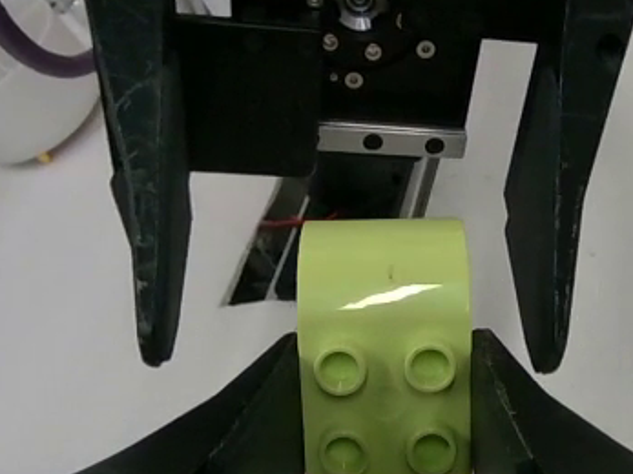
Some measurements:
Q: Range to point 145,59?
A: 6.8 inches
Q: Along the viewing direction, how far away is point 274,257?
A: 20.9 inches
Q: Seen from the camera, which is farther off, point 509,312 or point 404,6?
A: point 509,312
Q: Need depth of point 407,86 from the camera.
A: 8.7 inches
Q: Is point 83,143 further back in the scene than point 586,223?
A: yes
